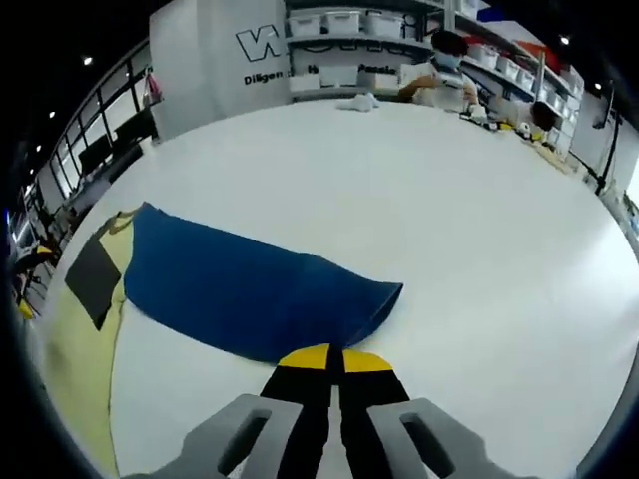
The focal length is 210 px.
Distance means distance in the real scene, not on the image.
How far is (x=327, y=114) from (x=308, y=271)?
57.9cm

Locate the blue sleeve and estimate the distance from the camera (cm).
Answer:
(240, 289), 16.8 cm

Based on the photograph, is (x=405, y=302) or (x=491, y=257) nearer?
(x=405, y=302)

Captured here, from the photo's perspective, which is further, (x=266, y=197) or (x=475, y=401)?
(x=266, y=197)

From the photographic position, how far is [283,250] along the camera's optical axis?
19.5 cm

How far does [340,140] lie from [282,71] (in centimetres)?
225.8

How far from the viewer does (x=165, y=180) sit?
35.9 cm

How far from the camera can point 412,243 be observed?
0.20m

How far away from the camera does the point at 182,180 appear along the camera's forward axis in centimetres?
33.7

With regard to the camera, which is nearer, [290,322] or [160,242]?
[290,322]

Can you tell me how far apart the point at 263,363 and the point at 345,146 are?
1.204 ft

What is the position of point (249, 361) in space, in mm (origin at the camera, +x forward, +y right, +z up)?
(130, -60, -82)

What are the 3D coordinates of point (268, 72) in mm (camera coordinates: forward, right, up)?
(1662, -704, 1978)

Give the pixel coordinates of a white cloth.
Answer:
(361, 100)

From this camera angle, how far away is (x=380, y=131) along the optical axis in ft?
1.39

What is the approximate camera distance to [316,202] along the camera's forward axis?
24.6cm

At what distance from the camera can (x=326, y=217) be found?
226 millimetres

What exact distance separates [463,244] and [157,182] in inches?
23.85

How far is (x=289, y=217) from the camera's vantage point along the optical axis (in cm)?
23.0
